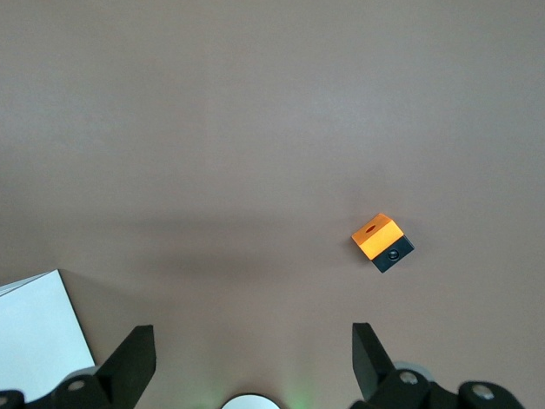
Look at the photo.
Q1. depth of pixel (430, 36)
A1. Somewhere near 585 mm.

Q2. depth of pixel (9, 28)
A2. Somewhere near 618 mm.

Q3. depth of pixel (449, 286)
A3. Somewhere near 649 mm.

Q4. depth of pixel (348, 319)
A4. Somewhere near 670 mm.

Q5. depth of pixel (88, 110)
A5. Somewhere near 634 mm.

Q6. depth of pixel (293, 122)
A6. Somewhere near 619 mm.

